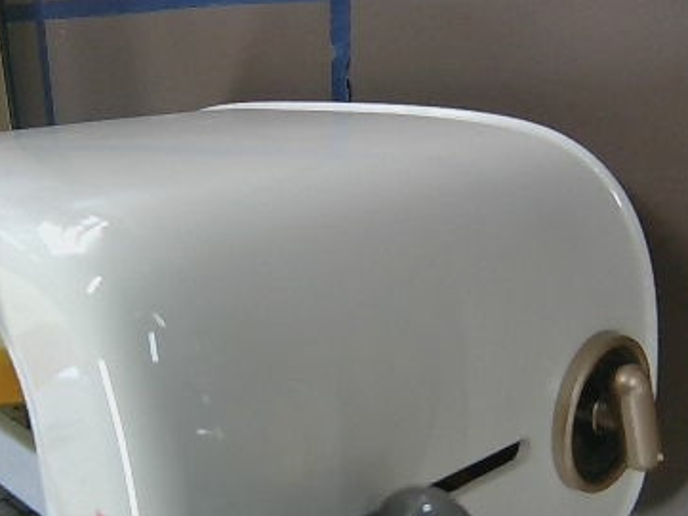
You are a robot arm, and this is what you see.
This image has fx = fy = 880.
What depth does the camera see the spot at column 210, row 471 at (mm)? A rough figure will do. Seen from the camera, the spot at column 210, row 471 lies at a depth of 149 mm.
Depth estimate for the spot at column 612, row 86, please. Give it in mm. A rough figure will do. From the look of it, the spot at column 612, row 86 is 245 mm from the camera.
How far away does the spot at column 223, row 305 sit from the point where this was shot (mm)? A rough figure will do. The range from the camera to the spot at column 223, row 305 is 157 mm.
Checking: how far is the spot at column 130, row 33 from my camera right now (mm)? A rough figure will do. From the viewpoint of this photo, the spot at column 130, row 33 is 423 mm away.
